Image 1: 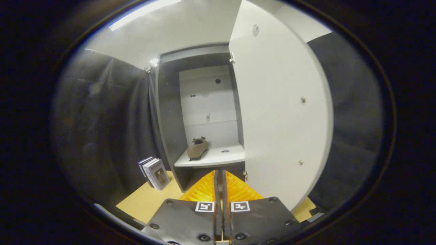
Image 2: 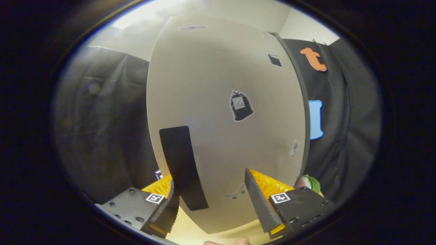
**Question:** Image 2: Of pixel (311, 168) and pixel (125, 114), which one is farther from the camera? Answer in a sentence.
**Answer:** Ranking pixel (125, 114) and pixel (311, 168) by depth, the farther comes out as pixel (311, 168).

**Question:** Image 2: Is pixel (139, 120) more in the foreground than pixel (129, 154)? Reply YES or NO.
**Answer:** NO.

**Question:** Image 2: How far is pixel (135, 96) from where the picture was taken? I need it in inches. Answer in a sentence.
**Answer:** The distance between the lens and pixel (135, 96) is 22.6 inches.

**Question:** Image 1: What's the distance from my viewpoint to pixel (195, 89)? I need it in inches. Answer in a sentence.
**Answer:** The range from the camera to pixel (195, 89) is 24.6 inches.

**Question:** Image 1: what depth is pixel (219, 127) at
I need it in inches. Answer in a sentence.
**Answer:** The distance from the camera to pixel (219, 127) comes out to 26.1 inches.

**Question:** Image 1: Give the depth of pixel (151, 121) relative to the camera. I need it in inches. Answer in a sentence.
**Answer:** From the lens, pixel (151, 121) is about 27.5 inches away.

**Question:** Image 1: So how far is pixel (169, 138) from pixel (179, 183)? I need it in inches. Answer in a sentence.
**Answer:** distance from pixel (169, 138) to pixel (179, 183) is roughly 8.5 inches

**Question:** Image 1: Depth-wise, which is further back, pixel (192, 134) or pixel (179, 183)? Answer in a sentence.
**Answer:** Comparing how far pixel (192, 134) and pixel (179, 183) are from the camera, the farther is pixel (192, 134).

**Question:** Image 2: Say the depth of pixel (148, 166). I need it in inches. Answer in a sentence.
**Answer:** Pixel (148, 166) sits 23.3 inches from the camera.

